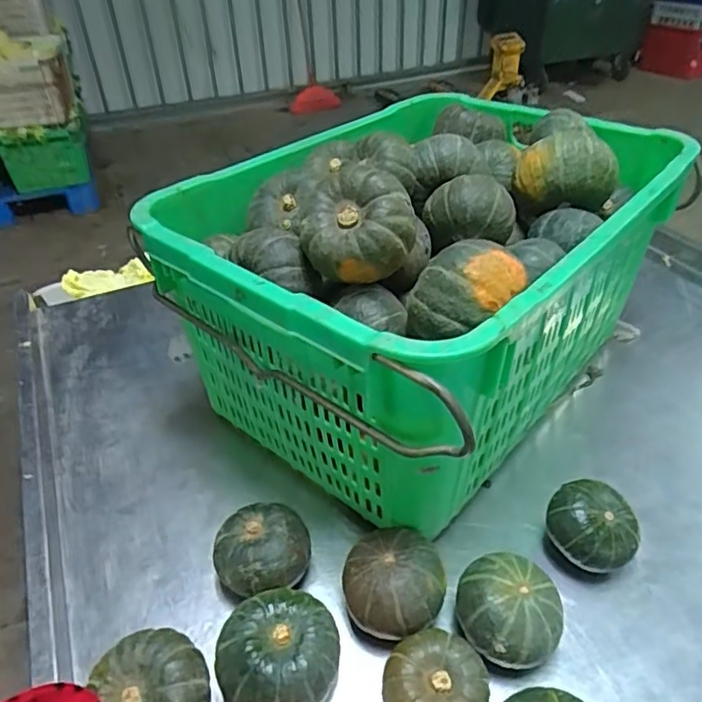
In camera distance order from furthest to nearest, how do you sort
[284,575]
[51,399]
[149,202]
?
[51,399] → [149,202] → [284,575]

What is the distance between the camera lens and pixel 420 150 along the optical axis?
708 millimetres

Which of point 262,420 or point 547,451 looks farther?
point 547,451

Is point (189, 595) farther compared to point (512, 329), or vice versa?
point (189, 595)

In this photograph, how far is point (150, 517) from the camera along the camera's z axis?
2.135 ft

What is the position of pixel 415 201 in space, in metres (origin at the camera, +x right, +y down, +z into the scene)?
(0.078, -0.182, 0.693)

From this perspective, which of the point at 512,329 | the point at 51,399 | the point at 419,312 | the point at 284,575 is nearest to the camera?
the point at 512,329

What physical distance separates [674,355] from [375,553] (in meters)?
0.60

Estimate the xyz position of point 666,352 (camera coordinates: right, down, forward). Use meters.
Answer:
(0.478, 0.002, 0.865)

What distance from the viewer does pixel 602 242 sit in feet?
1.71

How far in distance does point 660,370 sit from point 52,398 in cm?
89.5

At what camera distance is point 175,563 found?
23.78 inches

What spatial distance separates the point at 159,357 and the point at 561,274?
64.0cm

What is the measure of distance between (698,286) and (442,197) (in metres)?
0.64

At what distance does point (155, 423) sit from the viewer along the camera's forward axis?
777 millimetres

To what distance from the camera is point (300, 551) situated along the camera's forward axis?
21.62 inches

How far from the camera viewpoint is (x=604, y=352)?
880 mm

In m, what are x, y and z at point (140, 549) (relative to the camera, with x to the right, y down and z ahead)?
(-0.230, 0.217, 0.621)

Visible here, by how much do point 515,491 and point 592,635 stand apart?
176 mm

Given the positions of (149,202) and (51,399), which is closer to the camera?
(149,202)

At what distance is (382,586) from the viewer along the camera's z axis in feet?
1.66

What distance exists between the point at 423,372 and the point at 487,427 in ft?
0.58

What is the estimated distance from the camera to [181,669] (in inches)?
17.74
